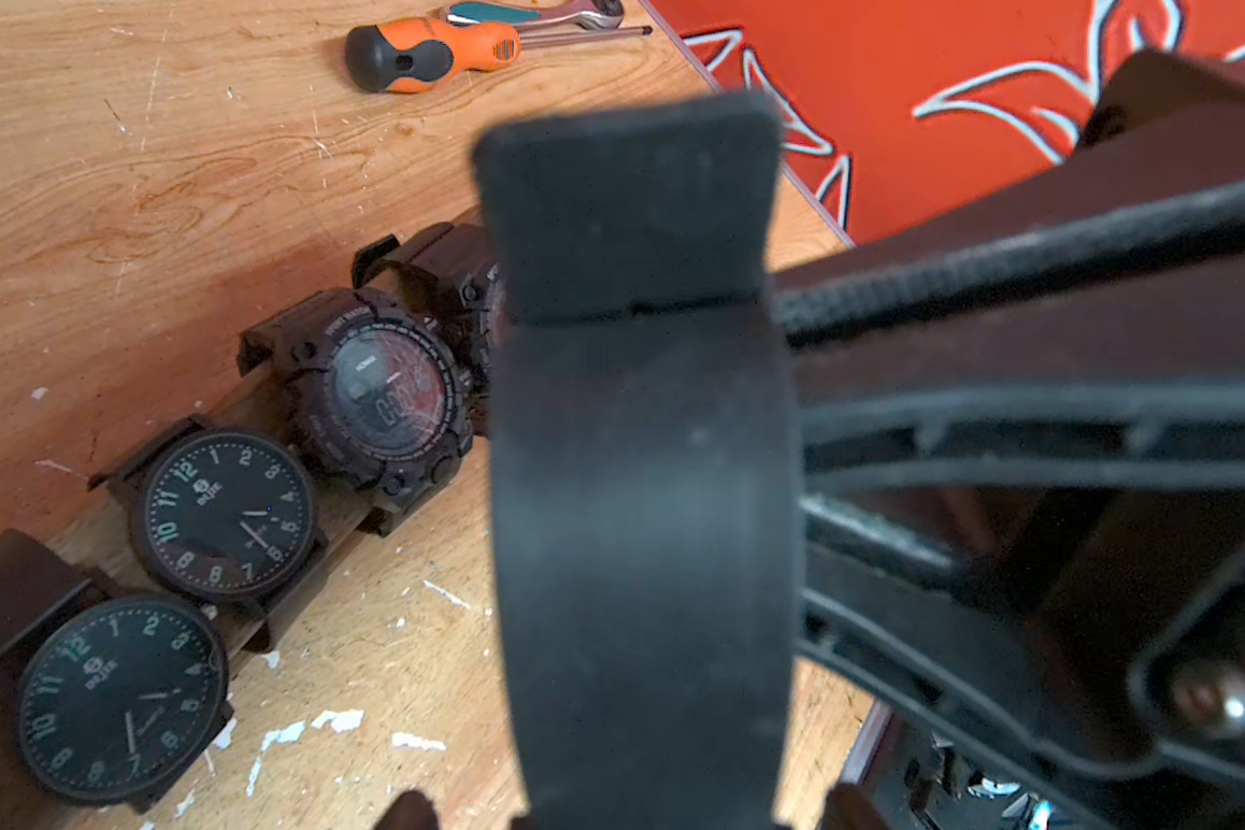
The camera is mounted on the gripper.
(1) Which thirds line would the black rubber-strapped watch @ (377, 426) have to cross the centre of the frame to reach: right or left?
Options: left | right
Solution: right
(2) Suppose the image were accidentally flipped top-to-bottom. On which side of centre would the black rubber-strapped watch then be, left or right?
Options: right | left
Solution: left
